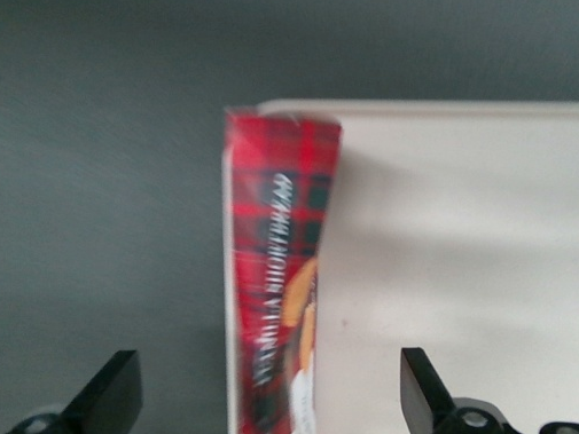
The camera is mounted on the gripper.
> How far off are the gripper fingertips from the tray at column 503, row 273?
0.176 m
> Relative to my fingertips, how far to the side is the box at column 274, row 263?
Right by 0.003 m
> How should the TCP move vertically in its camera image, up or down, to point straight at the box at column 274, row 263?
Up
